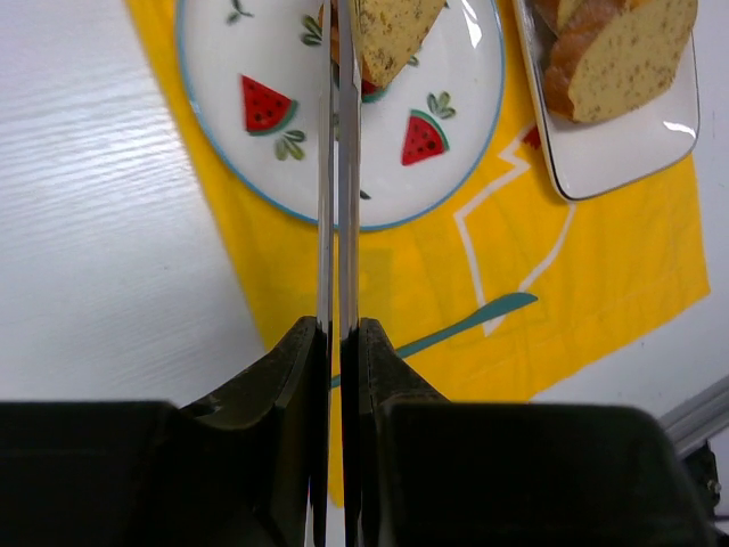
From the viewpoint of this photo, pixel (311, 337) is 12cm away.
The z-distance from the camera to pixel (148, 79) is 24cm.
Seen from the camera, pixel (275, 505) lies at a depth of 7cm.
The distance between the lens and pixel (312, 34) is 27cm.
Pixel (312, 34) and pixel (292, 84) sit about 3cm from each other.
